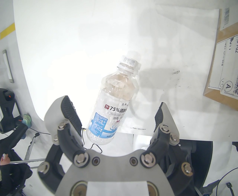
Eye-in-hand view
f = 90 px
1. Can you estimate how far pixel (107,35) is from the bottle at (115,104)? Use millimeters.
148 mm
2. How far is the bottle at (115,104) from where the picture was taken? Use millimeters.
152 mm
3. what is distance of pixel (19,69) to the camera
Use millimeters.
1102 mm
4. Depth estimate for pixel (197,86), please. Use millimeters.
179 mm
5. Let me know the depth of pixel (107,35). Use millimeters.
184 mm
